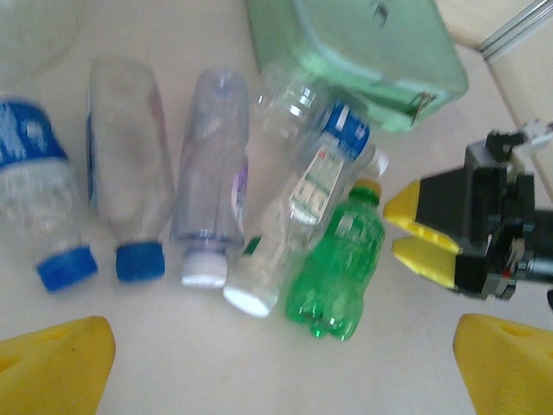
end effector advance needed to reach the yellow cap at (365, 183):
9.9 inches
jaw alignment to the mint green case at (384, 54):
right by 4.4 inches, then up by 2.5 inches
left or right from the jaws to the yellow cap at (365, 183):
right
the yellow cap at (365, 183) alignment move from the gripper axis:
right by 3.4 inches, then down by 2.2 inches
